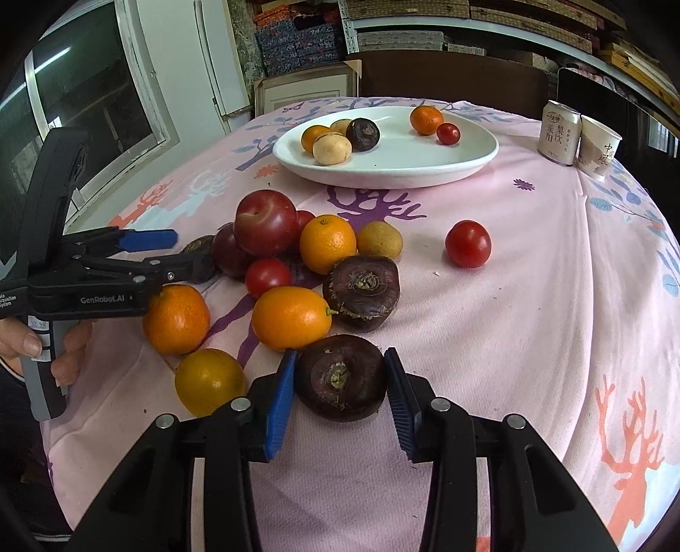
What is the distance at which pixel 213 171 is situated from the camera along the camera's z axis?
1.104ft

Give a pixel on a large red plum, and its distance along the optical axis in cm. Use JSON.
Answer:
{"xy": [266, 223], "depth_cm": 13.7}

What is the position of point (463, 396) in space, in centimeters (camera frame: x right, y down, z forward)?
(5.8, 5.1, 10.9)

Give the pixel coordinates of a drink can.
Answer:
(559, 134)

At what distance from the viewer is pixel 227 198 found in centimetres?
26.9

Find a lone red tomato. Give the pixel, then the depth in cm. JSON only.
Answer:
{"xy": [467, 243], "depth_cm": 14.4}

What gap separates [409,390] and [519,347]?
82 millimetres

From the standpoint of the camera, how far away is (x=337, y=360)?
0.11 m

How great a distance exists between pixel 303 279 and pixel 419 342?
0.274 feet

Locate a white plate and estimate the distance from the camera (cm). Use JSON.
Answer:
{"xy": [425, 169], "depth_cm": 17.2}

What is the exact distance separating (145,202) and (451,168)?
0.43 meters

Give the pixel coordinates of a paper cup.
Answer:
(599, 146)

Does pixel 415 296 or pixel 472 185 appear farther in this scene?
pixel 472 185

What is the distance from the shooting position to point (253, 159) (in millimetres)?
338

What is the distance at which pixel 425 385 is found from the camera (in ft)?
0.28

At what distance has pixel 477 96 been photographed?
0.74 metres

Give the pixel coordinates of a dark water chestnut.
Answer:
(341, 376)

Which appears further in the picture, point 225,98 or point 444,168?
point 225,98

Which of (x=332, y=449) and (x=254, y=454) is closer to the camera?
(x=254, y=454)

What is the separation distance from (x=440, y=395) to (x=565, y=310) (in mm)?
103

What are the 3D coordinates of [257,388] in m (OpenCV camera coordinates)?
(-0.031, 0.036, 0.087)

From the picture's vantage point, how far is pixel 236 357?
142 mm

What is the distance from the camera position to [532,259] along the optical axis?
15.2cm
